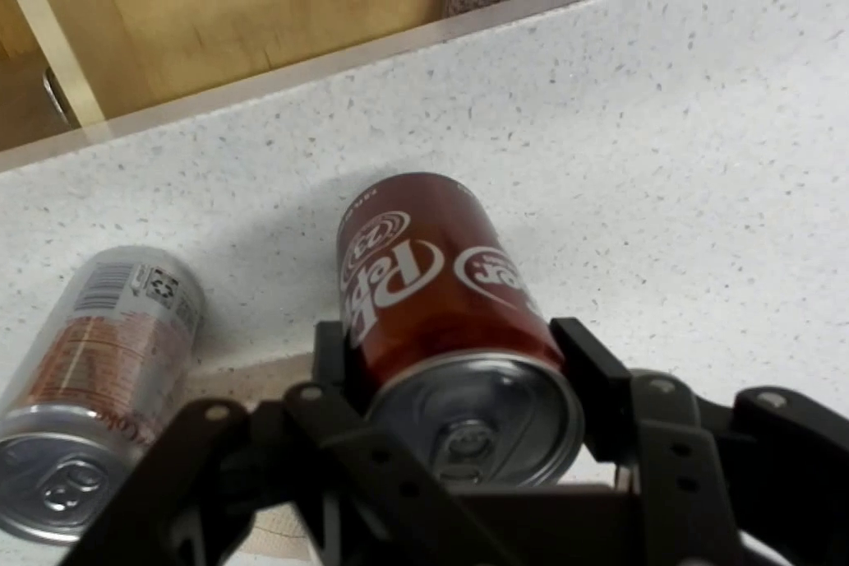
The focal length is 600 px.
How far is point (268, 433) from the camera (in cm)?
11.9
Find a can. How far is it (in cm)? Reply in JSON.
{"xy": [86, 408], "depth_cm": 17.2}
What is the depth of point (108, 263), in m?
0.230
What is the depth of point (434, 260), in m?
0.156
